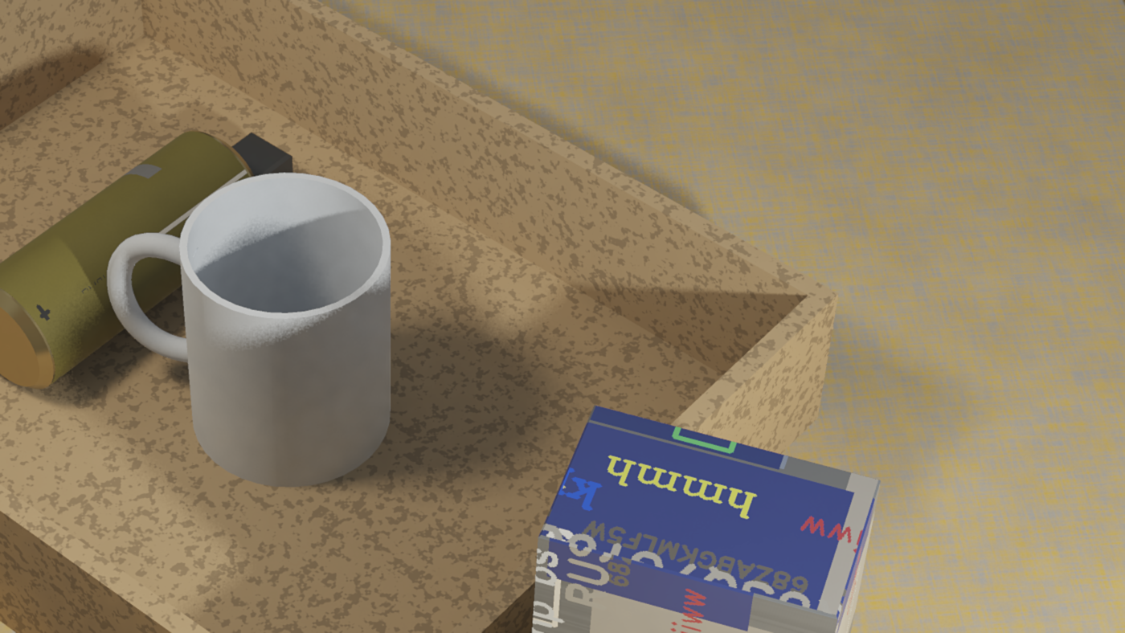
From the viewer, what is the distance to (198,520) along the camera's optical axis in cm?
109.4

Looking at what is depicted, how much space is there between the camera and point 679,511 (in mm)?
891

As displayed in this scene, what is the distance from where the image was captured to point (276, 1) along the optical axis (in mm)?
1222

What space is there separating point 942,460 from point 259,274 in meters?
0.298

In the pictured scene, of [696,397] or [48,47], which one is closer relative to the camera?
[696,397]

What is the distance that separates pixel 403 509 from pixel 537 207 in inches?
6.26

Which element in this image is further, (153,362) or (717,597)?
(153,362)

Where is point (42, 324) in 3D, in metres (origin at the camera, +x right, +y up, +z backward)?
(-0.213, -0.003, -1.105)

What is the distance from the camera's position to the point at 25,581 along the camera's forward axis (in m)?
1.020

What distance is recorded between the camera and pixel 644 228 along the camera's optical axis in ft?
3.748

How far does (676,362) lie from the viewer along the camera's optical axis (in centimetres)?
116.8

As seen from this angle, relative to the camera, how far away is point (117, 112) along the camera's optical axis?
1.266 meters

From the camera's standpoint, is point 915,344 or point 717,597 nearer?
point 717,597

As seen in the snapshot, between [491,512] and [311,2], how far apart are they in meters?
0.263

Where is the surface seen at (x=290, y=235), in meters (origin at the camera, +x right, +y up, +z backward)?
(-0.113, 0.033, -1.117)

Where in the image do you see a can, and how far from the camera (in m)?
(79,250), 1.125 m

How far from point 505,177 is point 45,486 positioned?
0.793 feet

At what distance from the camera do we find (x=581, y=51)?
1.317 m
